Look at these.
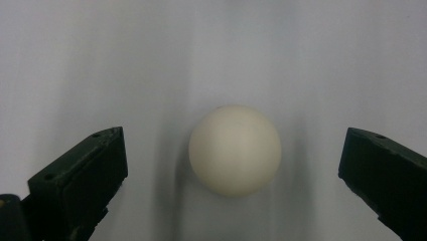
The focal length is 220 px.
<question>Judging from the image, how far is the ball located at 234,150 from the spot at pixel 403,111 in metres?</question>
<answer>~0.11 m</answer>
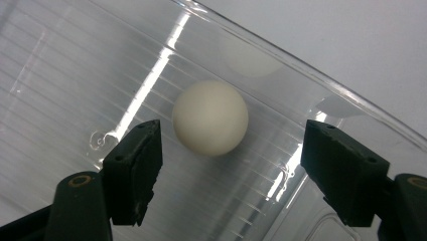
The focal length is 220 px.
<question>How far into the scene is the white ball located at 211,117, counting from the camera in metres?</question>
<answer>I'd say 0.11 m.</answer>
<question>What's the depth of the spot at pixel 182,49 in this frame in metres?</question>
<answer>I'd estimate 0.15 m.</answer>
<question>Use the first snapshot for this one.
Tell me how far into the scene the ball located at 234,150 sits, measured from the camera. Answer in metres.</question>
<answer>I'd estimate 0.09 m.</answer>
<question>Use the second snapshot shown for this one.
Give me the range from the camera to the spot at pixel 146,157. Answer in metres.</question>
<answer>It's roughly 0.08 m from the lens.</answer>
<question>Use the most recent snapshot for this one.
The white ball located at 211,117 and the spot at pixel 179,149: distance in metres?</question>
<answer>Close to 0.05 m.</answer>
